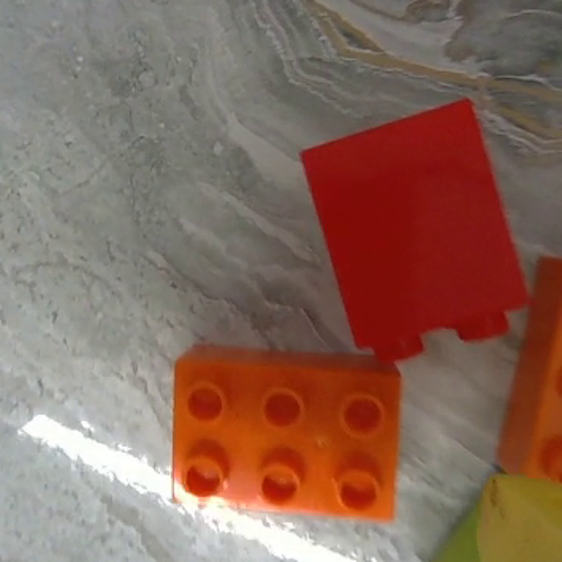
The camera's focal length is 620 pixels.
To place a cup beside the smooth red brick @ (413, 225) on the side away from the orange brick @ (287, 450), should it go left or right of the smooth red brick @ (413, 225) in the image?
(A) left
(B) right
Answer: B
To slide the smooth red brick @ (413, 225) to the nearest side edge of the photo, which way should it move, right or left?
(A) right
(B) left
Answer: A
